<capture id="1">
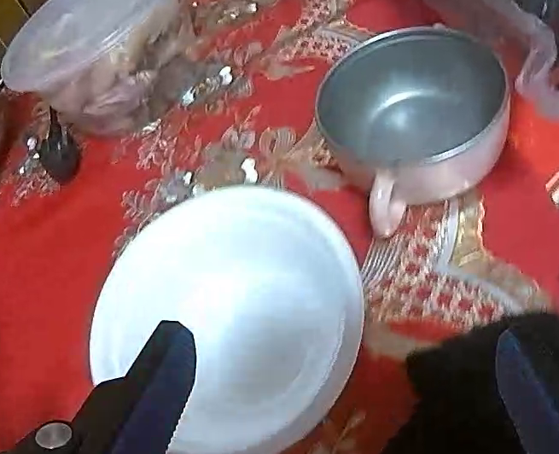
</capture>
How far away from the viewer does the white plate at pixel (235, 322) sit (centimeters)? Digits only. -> 26.0
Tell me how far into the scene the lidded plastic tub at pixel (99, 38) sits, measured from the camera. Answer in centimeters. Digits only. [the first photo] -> 32.0
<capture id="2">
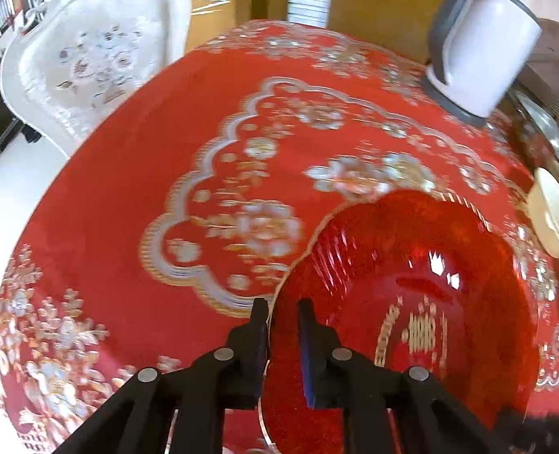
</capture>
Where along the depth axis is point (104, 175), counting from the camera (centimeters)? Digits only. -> 20.0
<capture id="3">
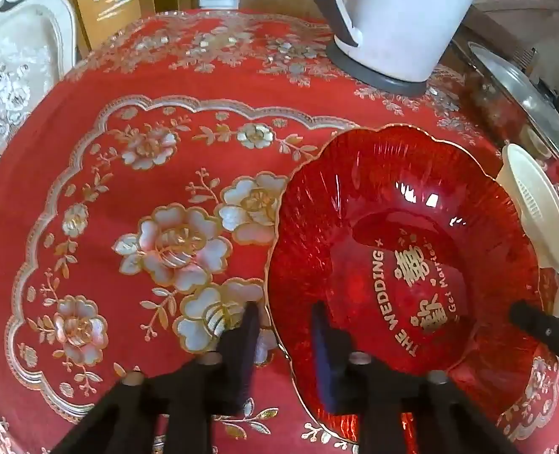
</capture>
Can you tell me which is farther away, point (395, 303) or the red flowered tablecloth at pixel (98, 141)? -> red flowered tablecloth at pixel (98, 141)
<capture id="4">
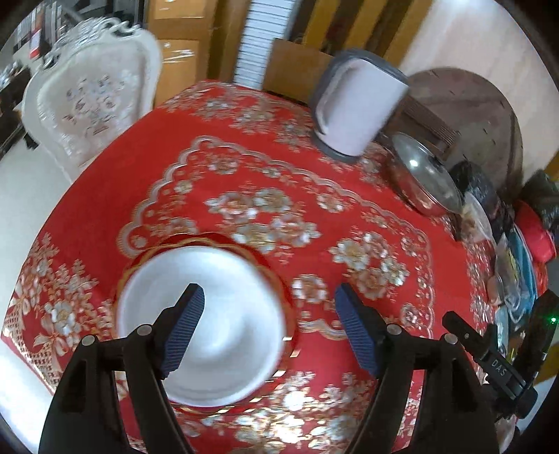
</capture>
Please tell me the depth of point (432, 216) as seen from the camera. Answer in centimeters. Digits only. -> 43.0
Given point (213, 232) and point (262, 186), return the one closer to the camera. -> point (213, 232)
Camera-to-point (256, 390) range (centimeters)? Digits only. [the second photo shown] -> 6.6
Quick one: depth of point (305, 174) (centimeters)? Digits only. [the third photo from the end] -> 20.8
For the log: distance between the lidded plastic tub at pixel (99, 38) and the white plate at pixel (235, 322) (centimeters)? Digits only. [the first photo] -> 20.6
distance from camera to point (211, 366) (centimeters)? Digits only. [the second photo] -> 6.9
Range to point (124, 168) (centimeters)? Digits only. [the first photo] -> 37.5
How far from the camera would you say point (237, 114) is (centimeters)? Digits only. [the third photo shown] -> 20.5
